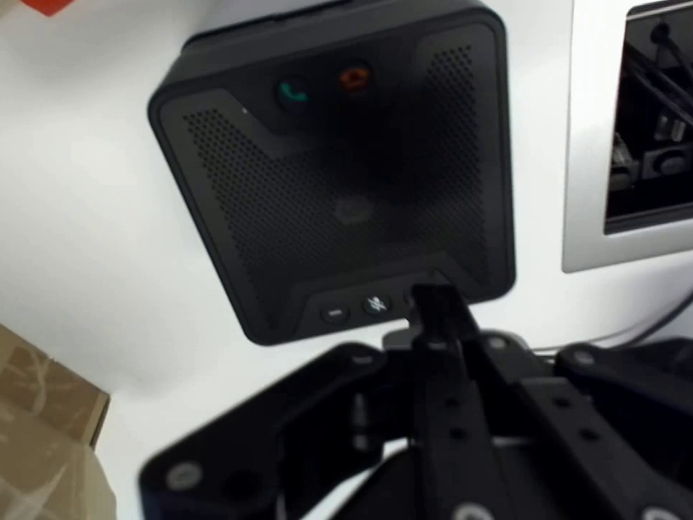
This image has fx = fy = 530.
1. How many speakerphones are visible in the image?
One speakerphone.
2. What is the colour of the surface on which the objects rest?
The objects rest on a white surface.
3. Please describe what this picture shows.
A black robotic gripper is positioned over a black speakerphone with perforated grilles and several buttons, which rests on a white surface beside a metal-framed opening containing cables.
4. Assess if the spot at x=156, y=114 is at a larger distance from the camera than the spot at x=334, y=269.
No.
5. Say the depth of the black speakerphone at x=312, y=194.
It's roughly 7.3 inches from the lens.
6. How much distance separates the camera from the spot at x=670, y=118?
Approximately 10.6 inches.
